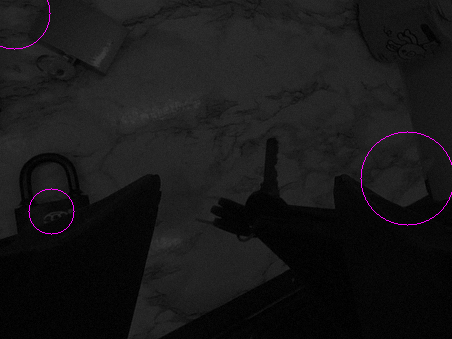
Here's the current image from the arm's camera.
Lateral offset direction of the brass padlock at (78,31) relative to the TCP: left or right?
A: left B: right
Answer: A
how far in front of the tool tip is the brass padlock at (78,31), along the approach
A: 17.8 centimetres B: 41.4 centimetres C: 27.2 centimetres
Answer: A
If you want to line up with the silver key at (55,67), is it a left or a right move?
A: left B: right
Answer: A
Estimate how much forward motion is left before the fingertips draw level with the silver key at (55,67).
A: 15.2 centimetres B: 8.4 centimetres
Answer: A
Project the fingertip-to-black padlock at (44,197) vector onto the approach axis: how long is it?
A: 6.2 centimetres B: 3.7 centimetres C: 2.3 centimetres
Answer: A
